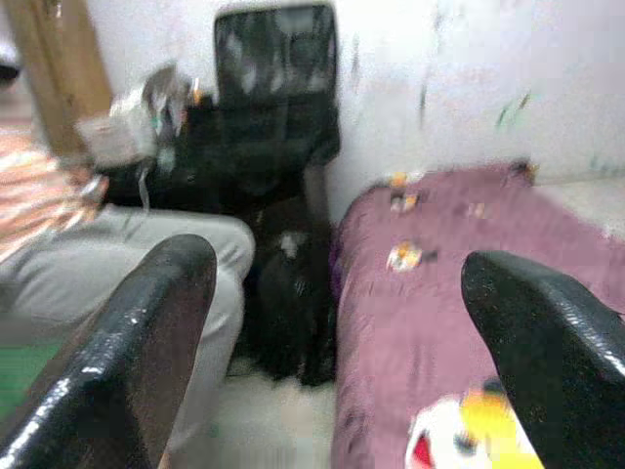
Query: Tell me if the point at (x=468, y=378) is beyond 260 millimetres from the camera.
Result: yes
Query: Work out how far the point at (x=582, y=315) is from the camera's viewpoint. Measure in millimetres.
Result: The camera is 65 millimetres from the point at (x=582, y=315).
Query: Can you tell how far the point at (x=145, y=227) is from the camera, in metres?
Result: The depth is 0.862 metres.
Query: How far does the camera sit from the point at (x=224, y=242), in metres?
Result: Estimated at 0.804 metres.
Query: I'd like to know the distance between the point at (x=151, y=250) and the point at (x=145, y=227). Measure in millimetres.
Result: ~842 millimetres
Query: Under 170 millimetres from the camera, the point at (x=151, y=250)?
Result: yes
